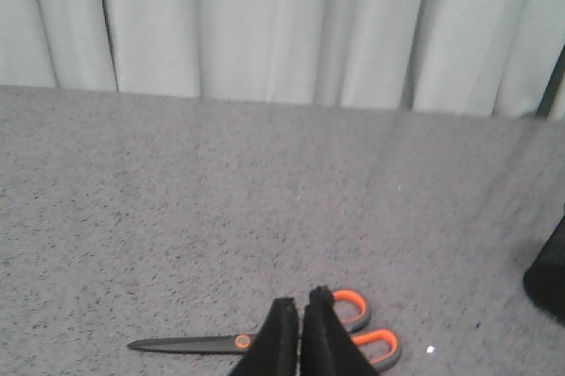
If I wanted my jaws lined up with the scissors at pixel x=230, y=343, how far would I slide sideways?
Left: 5.1 cm.
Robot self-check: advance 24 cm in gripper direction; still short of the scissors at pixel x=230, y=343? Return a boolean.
False
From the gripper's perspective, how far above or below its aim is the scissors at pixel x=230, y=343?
Down: 14.8 cm.
